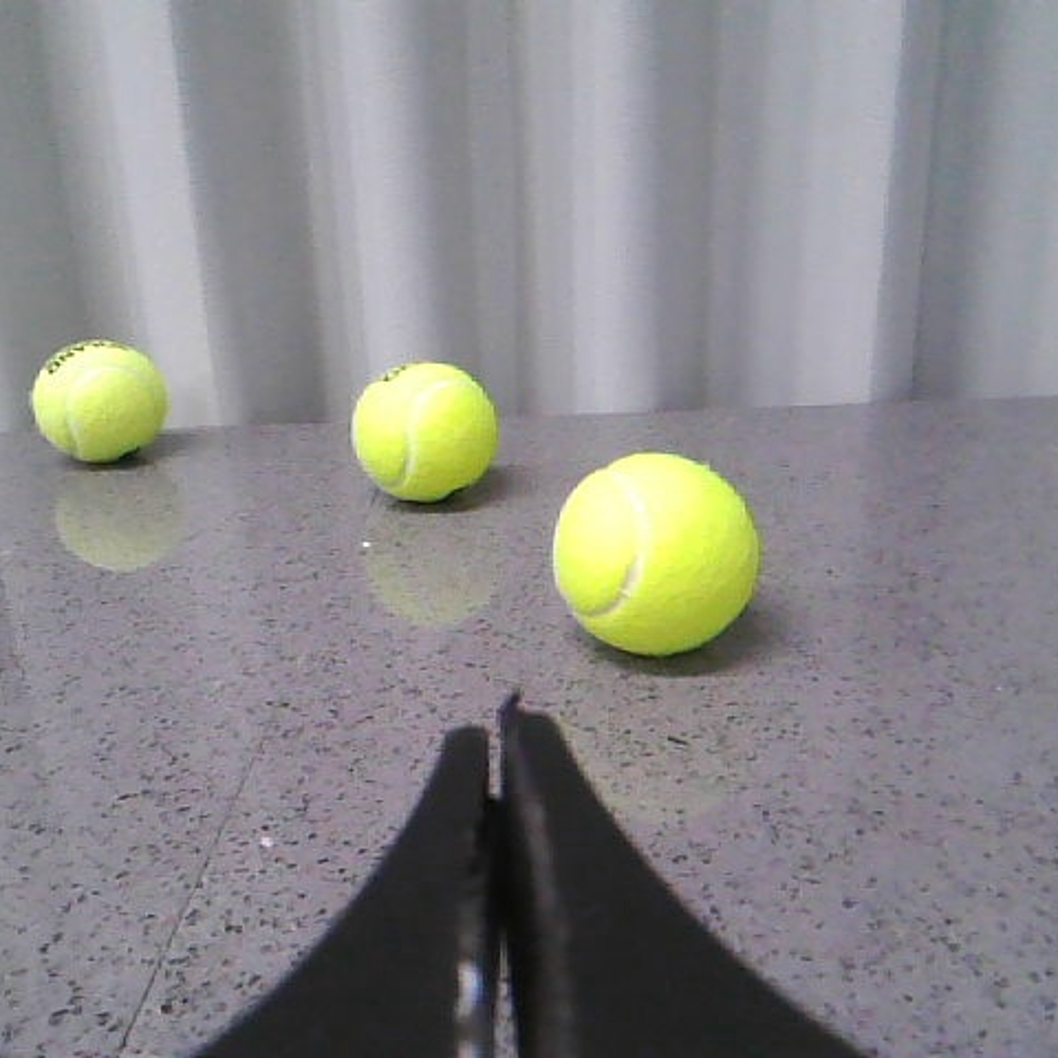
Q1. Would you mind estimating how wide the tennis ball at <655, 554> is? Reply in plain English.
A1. Around 6.6 cm across.

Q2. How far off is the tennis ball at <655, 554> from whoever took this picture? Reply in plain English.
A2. 32.8 cm, roughly.

